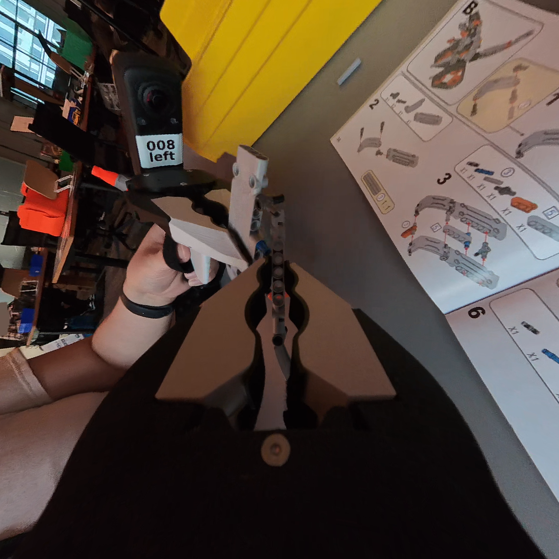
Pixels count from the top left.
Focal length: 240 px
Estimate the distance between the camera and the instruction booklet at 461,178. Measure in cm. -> Somewhere near 13.9 centimeters.
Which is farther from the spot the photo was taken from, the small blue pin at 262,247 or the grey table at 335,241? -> The more distant is the grey table.
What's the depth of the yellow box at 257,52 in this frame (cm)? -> I'd estimate 22.0 centimeters.
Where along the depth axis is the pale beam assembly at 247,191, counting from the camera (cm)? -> Looks like 12.8 centimeters.
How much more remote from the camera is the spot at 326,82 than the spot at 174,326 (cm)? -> My estimate is 15.5 centimeters.
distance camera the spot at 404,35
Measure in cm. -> Estimated at 19.1 centimeters.
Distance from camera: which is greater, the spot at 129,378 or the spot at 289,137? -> the spot at 289,137
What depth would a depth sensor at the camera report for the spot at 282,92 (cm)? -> That's 26.0 centimeters.
